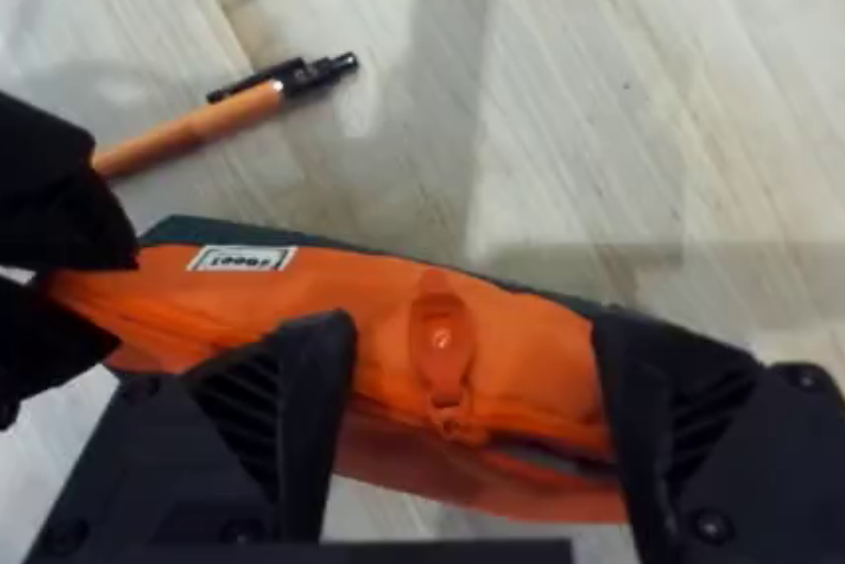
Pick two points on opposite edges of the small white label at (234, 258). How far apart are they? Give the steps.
Actual span ≈ 3.5 cm
Edges: (194, 258), (291, 258)
Span in pixels = 291 - 194 = 97 px
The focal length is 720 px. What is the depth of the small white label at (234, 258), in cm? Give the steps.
Depth = focal length * actual span / span in pixels = 720 * 3.5 / 97 = 26.0 cm
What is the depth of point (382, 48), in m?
0.297
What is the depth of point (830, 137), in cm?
28.1
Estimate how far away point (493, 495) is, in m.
0.223
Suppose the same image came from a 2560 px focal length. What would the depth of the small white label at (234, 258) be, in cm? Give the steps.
Depth = focal length * actual span / span in pixels = 2560 * 3.5 / 97 = 92.4 cm
